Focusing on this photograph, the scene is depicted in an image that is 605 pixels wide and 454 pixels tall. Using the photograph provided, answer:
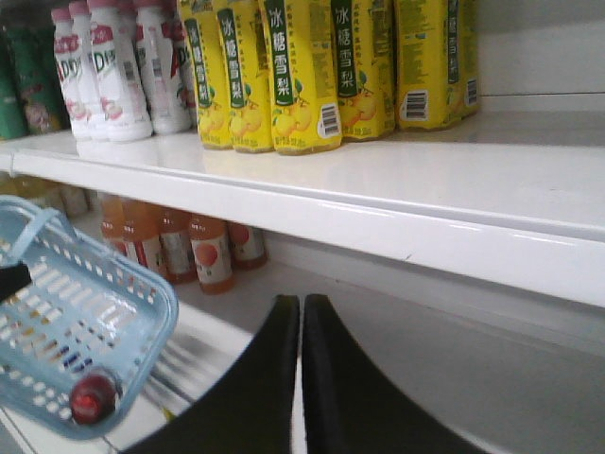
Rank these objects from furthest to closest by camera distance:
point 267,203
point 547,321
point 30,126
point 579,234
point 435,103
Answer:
point 30,126 → point 547,321 → point 435,103 → point 267,203 → point 579,234

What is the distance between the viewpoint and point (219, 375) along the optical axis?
62.9cm

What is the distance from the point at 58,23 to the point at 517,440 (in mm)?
827

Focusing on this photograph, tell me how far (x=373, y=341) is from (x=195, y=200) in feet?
1.186

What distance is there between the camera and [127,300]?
2.151 feet

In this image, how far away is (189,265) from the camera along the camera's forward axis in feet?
2.968

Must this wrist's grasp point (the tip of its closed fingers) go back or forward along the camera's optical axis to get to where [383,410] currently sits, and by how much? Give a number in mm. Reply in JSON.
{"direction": "back", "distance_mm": 52}

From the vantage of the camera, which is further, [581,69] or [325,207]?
[581,69]

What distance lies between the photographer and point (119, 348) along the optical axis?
61.5cm

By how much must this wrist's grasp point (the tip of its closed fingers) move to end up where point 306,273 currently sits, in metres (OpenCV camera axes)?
(0.005, 0.084, 0.761)

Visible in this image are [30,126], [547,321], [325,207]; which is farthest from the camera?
[30,126]

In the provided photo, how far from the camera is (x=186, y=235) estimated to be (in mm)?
892

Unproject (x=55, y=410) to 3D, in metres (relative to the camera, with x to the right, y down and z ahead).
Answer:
(-0.284, 0.225, 0.537)

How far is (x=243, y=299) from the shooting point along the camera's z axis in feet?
2.664

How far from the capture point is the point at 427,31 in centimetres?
45.9

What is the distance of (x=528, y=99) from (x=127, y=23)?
0.543 m

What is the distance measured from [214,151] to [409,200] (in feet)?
0.999

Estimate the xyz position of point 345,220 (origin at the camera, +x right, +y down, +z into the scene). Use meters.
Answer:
(0.027, 0.005, 0.303)

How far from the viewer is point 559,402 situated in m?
0.510

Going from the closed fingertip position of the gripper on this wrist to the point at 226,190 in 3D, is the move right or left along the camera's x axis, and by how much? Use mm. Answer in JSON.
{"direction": "left", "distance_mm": 65}

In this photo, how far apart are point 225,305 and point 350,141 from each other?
43.2cm

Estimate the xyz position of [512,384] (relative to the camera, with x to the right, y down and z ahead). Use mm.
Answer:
(241, 197, 545)

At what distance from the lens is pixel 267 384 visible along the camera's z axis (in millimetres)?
76

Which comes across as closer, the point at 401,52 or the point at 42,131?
the point at 401,52

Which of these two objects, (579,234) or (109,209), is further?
(109,209)

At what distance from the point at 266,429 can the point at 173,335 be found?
2.363 feet

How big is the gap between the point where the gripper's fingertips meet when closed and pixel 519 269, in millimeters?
153
